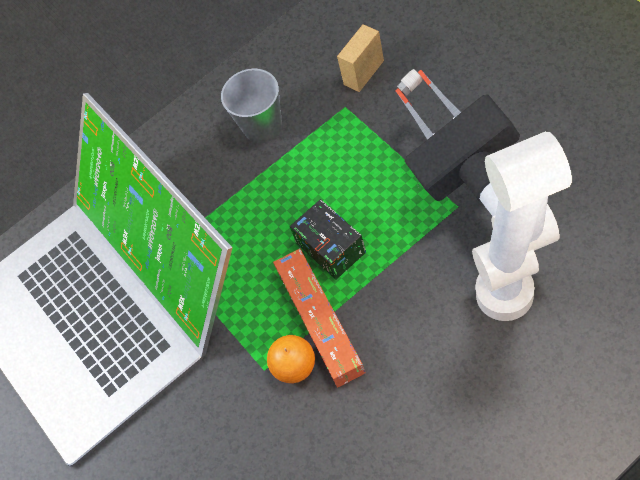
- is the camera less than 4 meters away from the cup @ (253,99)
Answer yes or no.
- Yes
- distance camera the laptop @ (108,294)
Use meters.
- About 1.39 meters
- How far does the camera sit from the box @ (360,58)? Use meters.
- About 1.45 meters
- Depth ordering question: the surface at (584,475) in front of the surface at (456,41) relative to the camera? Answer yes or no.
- Yes
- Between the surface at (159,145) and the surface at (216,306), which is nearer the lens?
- The surface at (216,306)
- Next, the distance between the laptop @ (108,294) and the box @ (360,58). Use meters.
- About 0.52 meters
